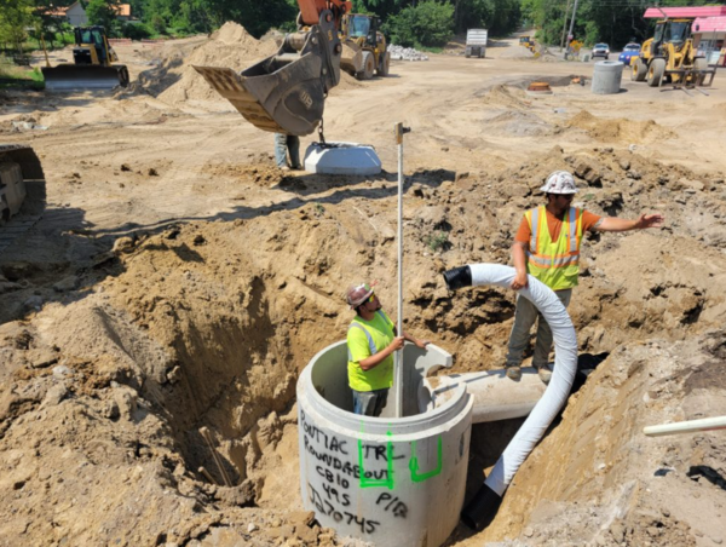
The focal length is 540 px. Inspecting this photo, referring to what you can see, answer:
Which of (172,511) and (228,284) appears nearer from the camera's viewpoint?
(172,511)

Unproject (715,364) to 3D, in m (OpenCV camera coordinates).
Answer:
(2.82, 0.73, 4.34)

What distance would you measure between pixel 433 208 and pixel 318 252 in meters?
1.77

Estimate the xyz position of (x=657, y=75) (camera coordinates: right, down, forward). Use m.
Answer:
(12.69, -8.52, 23.41)

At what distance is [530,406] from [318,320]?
2825 mm

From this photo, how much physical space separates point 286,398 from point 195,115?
43.9 feet

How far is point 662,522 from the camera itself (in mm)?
3039

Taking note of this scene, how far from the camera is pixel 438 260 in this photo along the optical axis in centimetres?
714

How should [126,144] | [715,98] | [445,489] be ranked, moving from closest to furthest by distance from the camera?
1. [445,489]
2. [126,144]
3. [715,98]

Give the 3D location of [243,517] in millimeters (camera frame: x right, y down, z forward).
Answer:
(-824, 1686, 3760)

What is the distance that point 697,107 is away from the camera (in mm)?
19531

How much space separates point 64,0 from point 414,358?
221ft

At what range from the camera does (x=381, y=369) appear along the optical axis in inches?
198

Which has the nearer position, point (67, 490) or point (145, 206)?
point (67, 490)

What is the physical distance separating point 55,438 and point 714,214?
27.2 ft

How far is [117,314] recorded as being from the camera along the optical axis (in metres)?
5.57

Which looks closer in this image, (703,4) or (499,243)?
(499,243)

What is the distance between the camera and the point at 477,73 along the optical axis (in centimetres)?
3009

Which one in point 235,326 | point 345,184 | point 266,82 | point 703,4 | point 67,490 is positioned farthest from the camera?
point 703,4

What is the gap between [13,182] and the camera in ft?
24.1

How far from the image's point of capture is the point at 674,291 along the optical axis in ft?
21.7

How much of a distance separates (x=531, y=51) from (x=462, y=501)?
45.0 meters

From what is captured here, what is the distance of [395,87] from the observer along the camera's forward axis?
78.7 ft
